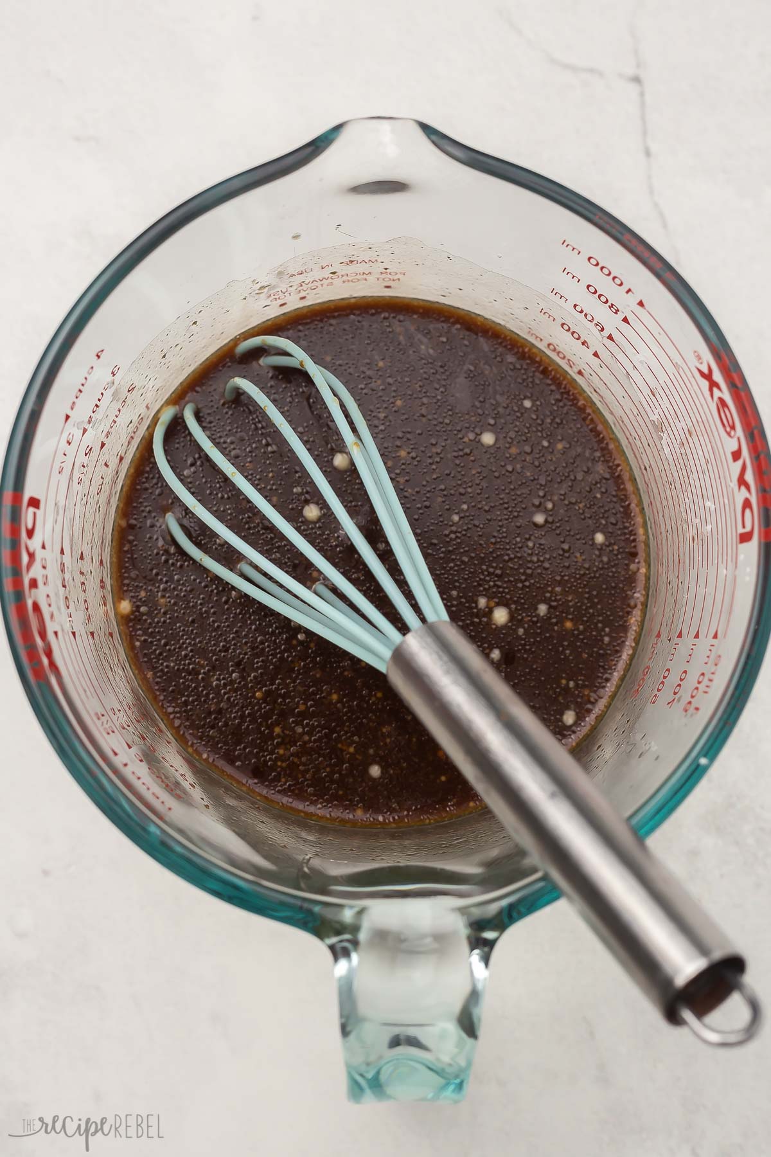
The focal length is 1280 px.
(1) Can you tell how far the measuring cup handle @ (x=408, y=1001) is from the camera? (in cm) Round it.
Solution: Its depth is about 28 cm.
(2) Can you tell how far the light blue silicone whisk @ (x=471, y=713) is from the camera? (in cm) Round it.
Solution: Its depth is about 27 cm.
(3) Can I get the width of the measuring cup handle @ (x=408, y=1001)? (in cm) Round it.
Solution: 3 cm or so.
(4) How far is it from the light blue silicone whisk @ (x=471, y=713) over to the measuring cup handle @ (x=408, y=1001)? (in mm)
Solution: About 67 mm.
